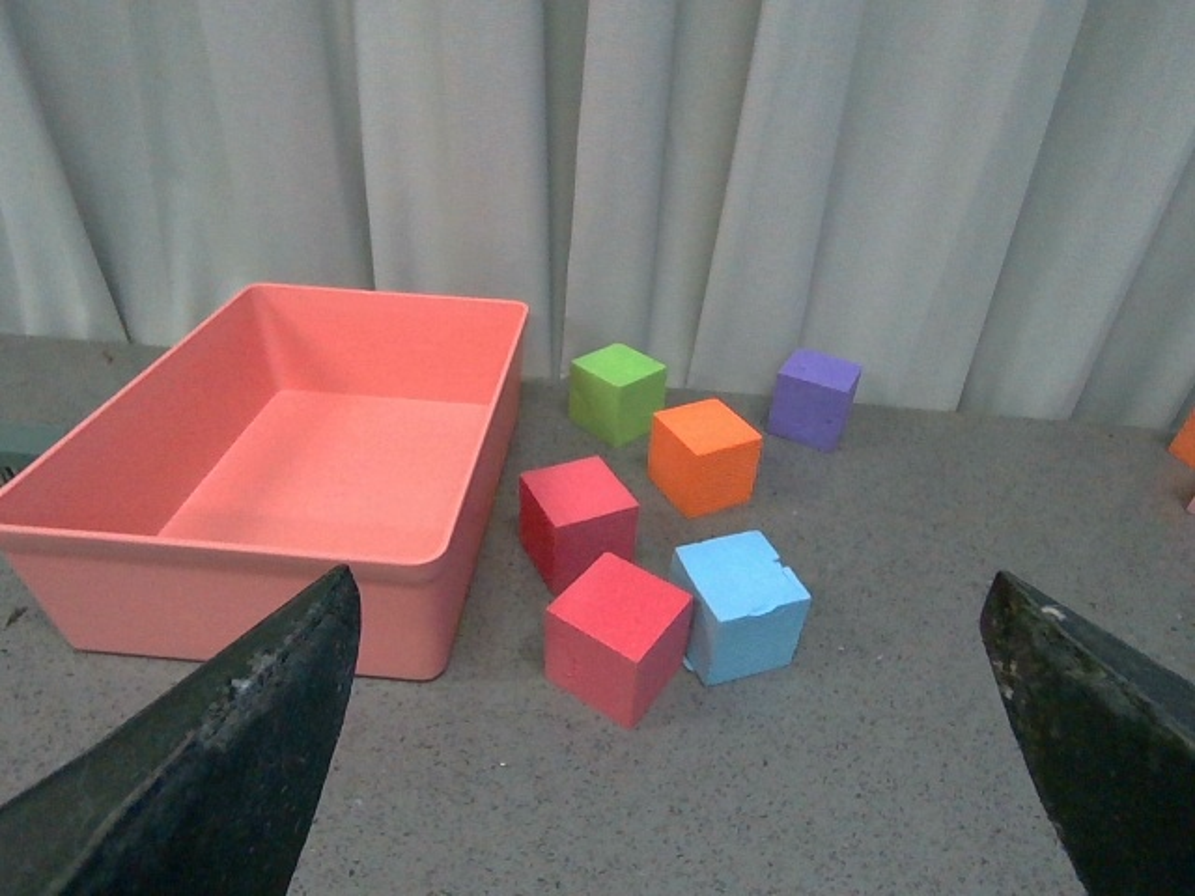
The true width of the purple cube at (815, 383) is 64 mm.
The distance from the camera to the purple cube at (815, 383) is 628 mm.
